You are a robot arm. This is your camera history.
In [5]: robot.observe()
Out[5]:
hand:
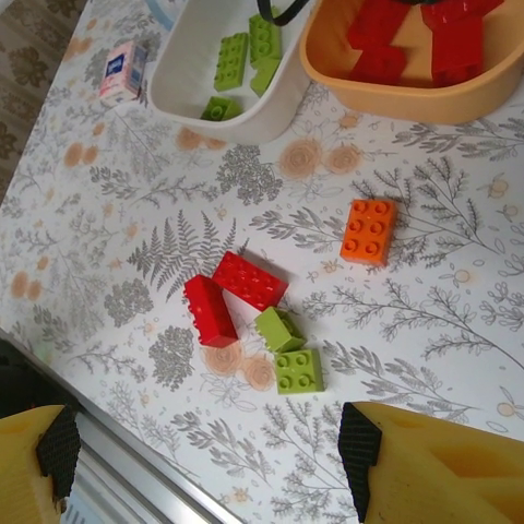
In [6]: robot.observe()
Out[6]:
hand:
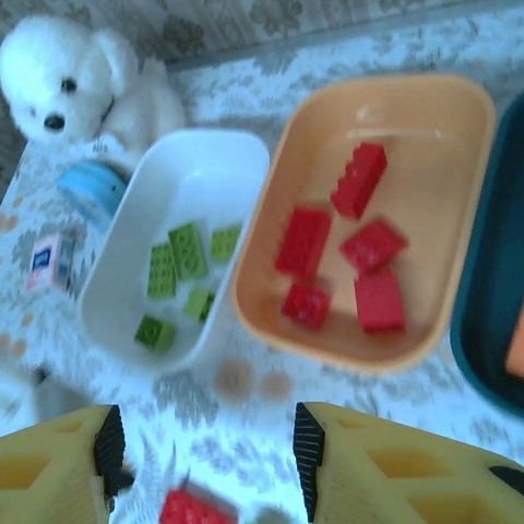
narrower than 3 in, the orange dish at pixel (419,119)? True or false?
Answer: False
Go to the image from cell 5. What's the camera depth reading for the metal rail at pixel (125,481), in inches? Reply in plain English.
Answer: 16.4 in or so.
